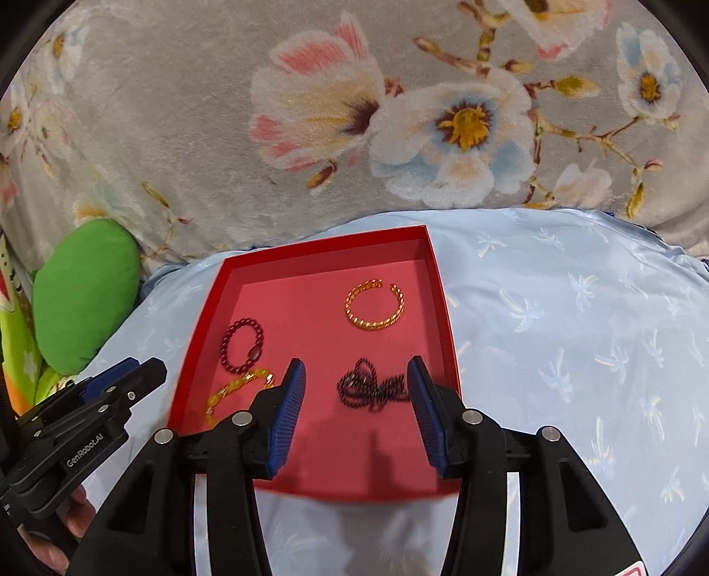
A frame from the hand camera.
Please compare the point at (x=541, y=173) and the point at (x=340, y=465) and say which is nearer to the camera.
point at (x=340, y=465)
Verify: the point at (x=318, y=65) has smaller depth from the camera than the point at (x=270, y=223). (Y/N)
Y
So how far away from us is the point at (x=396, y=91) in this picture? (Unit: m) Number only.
0.235
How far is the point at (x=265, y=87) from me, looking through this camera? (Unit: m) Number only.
0.231
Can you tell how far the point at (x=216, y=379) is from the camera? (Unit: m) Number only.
0.259
